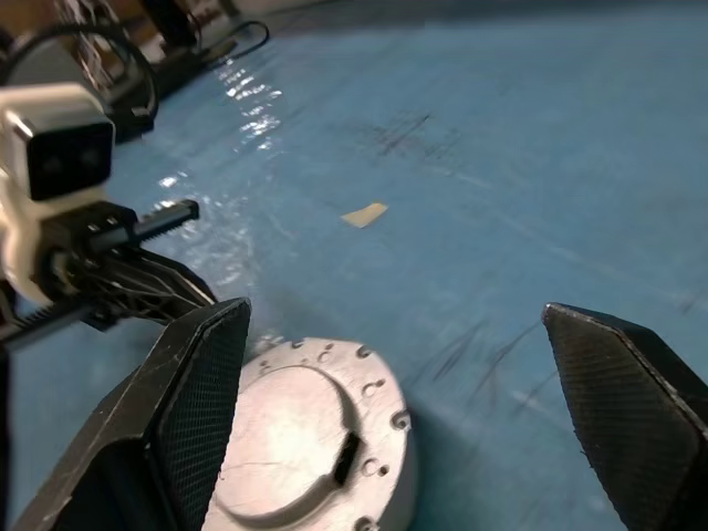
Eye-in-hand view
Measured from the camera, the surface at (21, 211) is 20.4 cm away.
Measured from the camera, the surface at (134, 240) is 22.7 cm away.
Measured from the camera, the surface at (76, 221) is 20.9 cm away.
